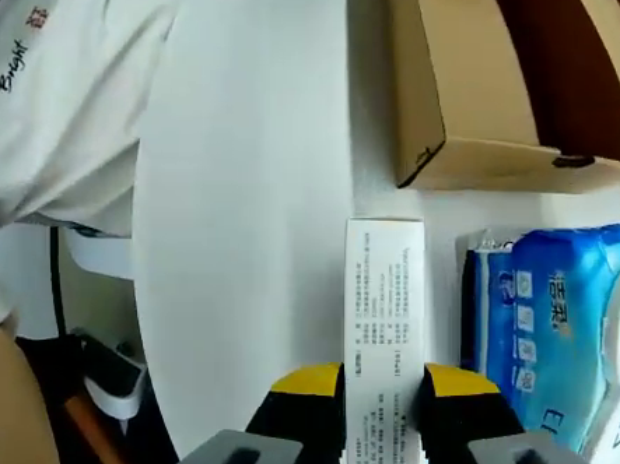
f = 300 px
From where the picture was taken, the spot at pixel (332, 155) is about 19.7 centimeters away.
In this photo, of the slim white printed carton at (384, 310) and the table at (252, 172), the more distant one is the table.
The direct distance between the shoe box at (519, 46) and the table at (252, 172) works out to 27.8 centimeters.
From the viewpoint of this photo, the shoe box at (519, 46) is 19.2 centimeters away.
